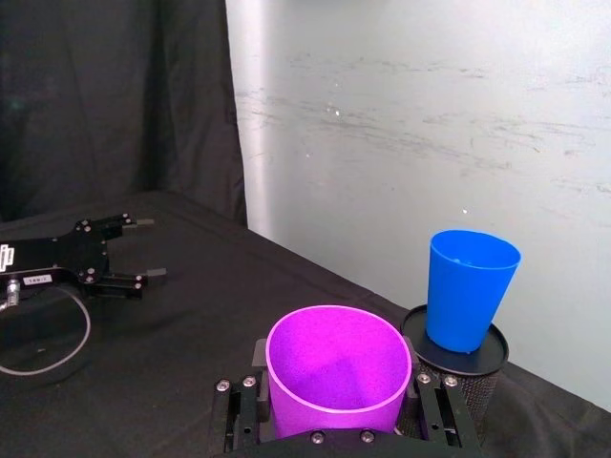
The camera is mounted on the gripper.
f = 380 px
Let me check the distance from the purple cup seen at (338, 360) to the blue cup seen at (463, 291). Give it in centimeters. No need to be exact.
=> I'd say 14 centimeters.
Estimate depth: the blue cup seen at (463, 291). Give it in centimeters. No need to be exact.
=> Approximately 26 centimeters.
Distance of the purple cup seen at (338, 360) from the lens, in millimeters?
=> Estimated at 163 millimeters.
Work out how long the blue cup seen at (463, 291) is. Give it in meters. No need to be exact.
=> It's about 0.09 meters long.
